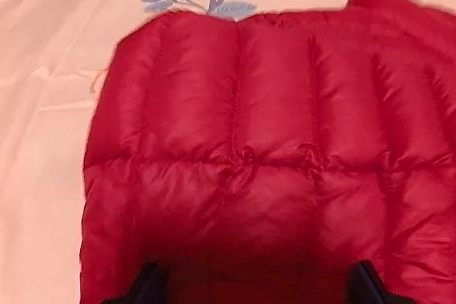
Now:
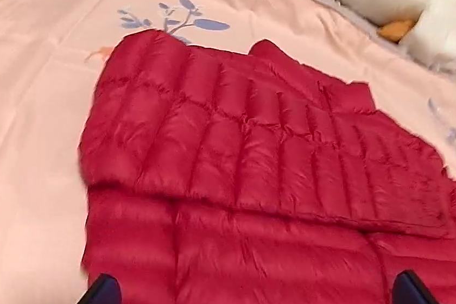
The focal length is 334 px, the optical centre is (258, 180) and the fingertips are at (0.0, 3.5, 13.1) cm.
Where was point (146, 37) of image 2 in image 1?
[153, 37]
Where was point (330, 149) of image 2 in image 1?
out of view
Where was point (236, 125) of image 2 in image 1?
[376, 186]
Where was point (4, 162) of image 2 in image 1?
out of view
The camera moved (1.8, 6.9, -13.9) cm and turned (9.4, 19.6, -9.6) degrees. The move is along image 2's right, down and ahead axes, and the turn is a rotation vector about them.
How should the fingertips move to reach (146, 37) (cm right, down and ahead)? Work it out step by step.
Match in image 1: (153, 37)
Lens distortion: too large to triangulate
Estimated depth ≈ 26.3 cm
Right of the camera ≈ -9.8 cm
Down from the camera ≈ -12.6 cm
Offset = (right, down, depth) - fingertips = (-9.8, -12.6, 26.3) - (0.0, 3.5, 13.1) = (-9.8, -16.1, 13.2) cm
Would the fingertips close on that exact spot? no
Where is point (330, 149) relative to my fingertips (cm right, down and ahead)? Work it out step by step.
Match in image 1: out of view, so can't triangulate
Estimated depth ≈ 30.5 cm
Right of the camera = (x - centre x) * depth / focal length = (330 - 258) * 30.5 / 334 = 6.6 cm
Down from the camera = (y - centre y) * depth / focal length = (149 - 180) * 30.5 / 334 = -2.8 cm
Offset = (right, down, depth) - fingertips = (6.6, -2.8, 30.5) - (0.0, 3.5, 13.1) = (6.6, -6.3, 17.4) cm
Would the fingertips close on that exact spot? no
